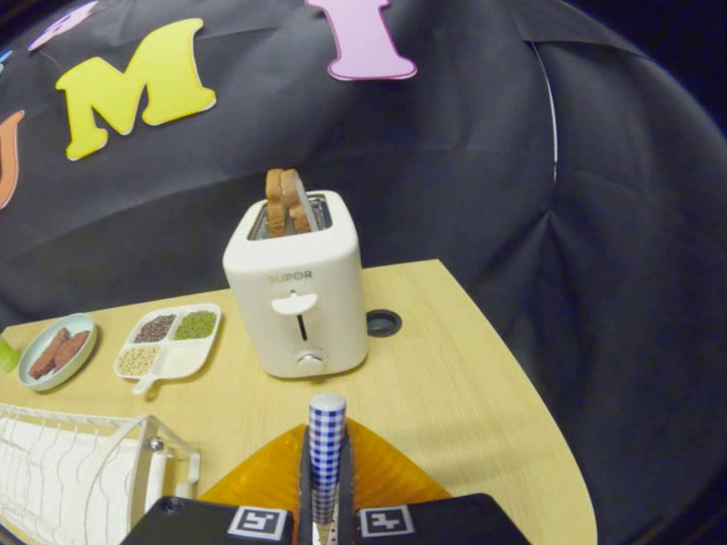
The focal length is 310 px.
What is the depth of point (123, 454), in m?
0.23
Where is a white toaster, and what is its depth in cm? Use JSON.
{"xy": [291, 272], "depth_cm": 23.2}
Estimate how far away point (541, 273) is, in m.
0.63
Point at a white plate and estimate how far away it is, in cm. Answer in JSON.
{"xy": [77, 322], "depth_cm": 44.0}
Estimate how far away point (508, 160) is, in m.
0.48
